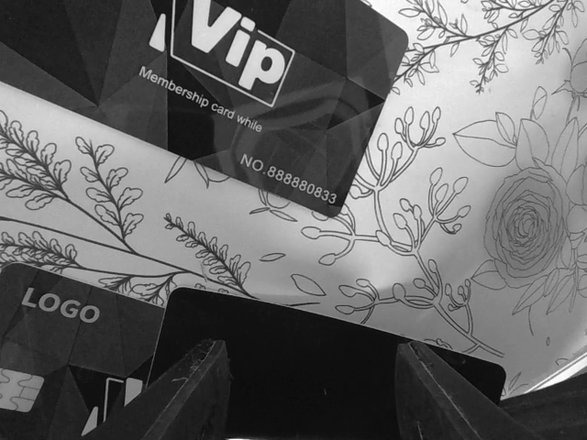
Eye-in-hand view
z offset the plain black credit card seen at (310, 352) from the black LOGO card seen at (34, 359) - 22 mm.
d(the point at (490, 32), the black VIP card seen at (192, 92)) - 89 mm.
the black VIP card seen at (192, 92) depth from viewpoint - 89 mm.
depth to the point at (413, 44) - 107 mm.
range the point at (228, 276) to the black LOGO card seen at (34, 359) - 45 mm.
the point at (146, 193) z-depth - 90 mm.
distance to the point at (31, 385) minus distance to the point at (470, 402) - 26 mm.
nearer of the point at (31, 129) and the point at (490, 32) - The point at (31, 129).
